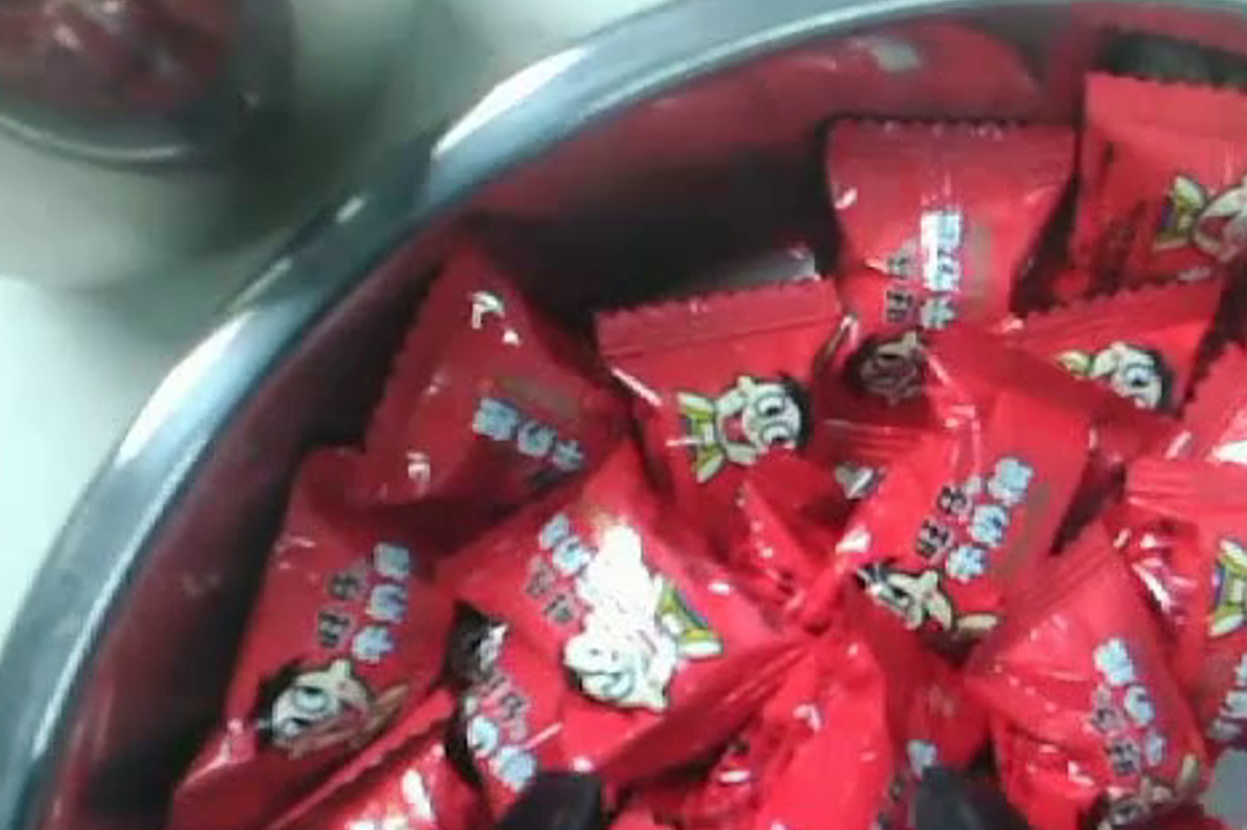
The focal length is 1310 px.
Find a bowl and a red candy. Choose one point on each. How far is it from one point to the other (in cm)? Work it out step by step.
Bowl: pixel (650, 156), depth ~ 14.6 cm
Red candy: pixel (340, 649), depth ~ 14.6 cm
Offset in the image plane ~ 6.4 cm
Depth offset = 14.6 - 14.6 = 0.0 cm
Total distance = sqrt(offset in the image plane**2 + depth offset**2) = sqrt(6.4**2 + 0.0**2) = 6.4 cm
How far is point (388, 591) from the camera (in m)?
0.149
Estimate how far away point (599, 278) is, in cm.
15.5
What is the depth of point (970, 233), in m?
0.154
